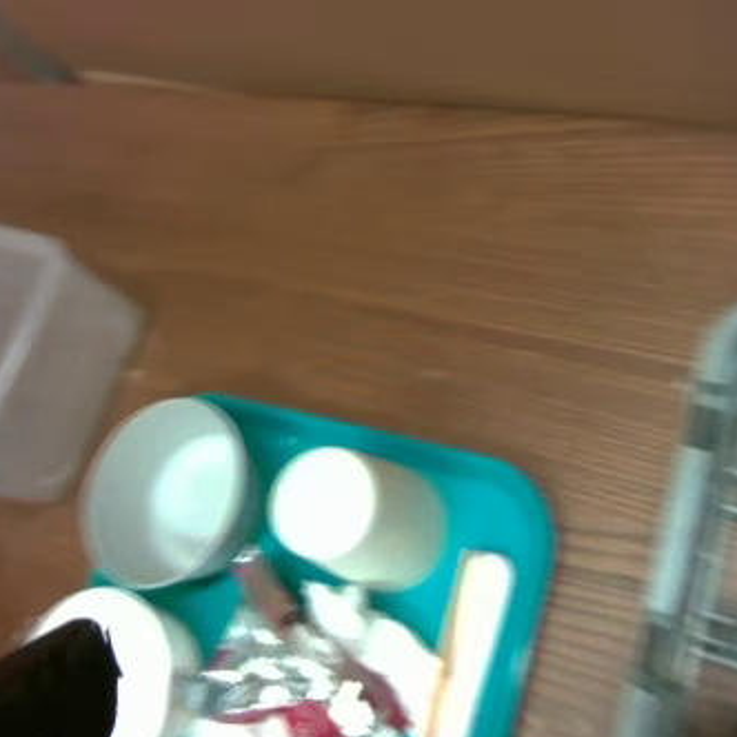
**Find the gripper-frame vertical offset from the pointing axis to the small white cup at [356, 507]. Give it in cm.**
down 12.3 centimeters

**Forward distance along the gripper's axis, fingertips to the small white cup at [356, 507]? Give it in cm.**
22.4 centimeters

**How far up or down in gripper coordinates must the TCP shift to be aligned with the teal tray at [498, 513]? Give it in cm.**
down 16.1 centimeters

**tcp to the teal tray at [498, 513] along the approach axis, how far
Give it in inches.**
10.9 inches

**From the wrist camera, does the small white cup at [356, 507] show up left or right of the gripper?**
left

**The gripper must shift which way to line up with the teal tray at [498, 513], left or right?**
right

